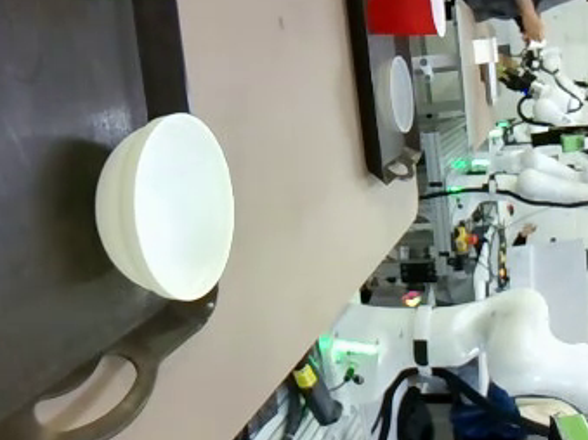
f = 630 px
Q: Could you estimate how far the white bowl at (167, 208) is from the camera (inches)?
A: 14.8 inches.
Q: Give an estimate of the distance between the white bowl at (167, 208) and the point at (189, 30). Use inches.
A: 7.5 inches.
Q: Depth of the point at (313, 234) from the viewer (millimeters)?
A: 714 millimeters.
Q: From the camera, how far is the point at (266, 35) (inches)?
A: 24.4 inches.
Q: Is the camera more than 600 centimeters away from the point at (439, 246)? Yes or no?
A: No.
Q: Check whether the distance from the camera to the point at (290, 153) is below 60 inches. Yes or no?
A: Yes.
